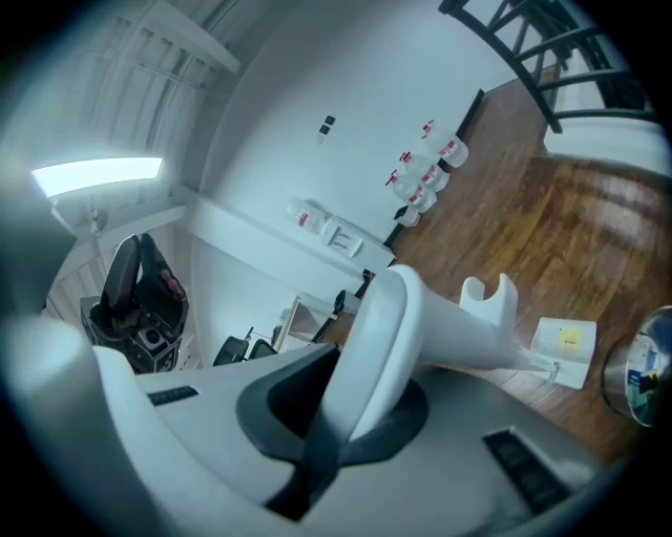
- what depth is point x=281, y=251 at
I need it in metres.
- Looks like 1.821 m.
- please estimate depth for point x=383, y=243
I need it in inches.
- Point x=383, y=243 sits about 76.1 in away.
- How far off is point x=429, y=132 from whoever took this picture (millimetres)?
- Around 1102 mm.
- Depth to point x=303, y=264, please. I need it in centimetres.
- The depth is 189.3 cm.
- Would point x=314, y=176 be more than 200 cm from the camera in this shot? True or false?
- False
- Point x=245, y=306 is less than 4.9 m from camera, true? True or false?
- True
